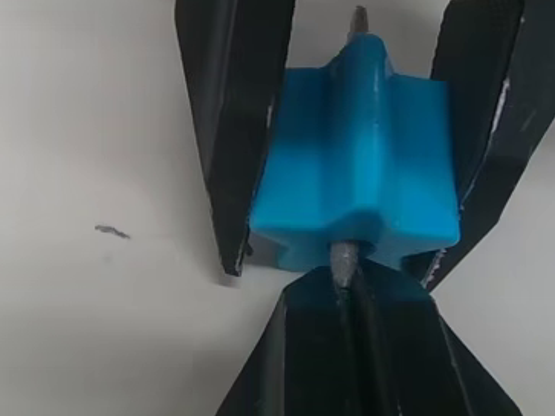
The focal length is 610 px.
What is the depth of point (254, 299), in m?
0.109
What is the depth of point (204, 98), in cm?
8.9
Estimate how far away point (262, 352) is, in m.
0.077
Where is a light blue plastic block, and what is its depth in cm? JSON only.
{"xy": [360, 159], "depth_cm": 9.0}
